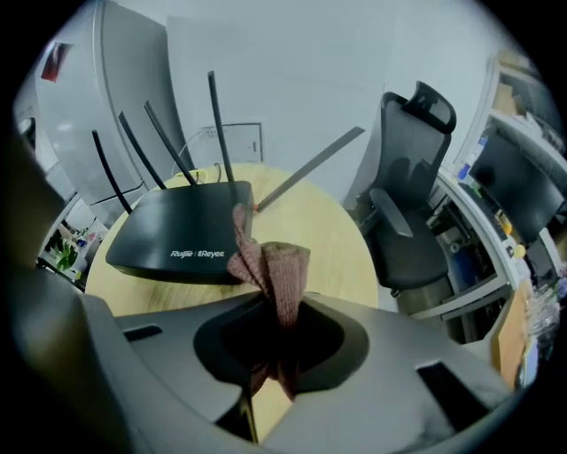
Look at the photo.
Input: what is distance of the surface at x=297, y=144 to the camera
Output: Roughly 0.556 metres from the viewpoint.
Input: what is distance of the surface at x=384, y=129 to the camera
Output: Roughly 0.422 metres from the viewpoint.
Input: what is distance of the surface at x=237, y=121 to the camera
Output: Roughly 0.468 metres from the viewpoint.
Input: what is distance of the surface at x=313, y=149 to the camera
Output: Roughly 0.568 metres from the viewpoint.
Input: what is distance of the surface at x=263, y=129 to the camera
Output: Roughly 0.506 metres from the viewpoint.
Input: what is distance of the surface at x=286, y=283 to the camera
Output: Roughly 0.074 metres from the viewpoint.
